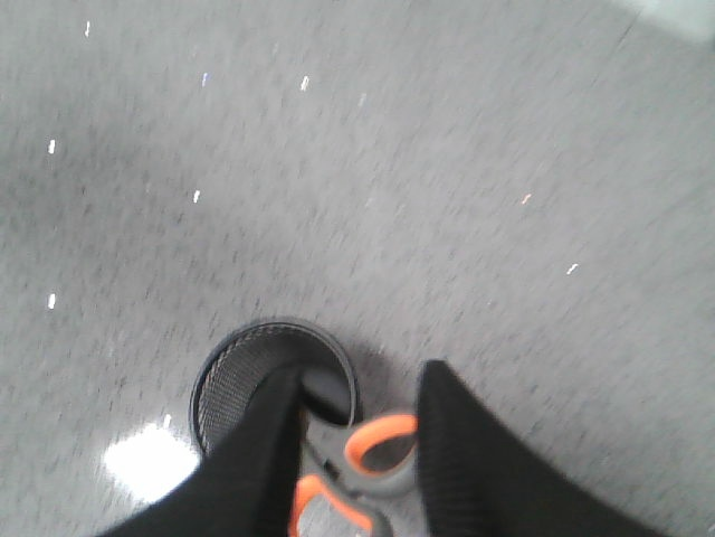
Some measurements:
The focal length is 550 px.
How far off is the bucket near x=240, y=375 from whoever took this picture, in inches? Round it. About 12 in.
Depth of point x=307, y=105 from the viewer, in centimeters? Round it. That's 47 cm.
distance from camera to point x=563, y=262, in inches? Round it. The camera is 16 in from point x=563, y=262.
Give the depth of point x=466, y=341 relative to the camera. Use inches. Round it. 15 in from the camera.
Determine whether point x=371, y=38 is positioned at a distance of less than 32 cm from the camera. no
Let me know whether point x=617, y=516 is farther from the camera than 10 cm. no
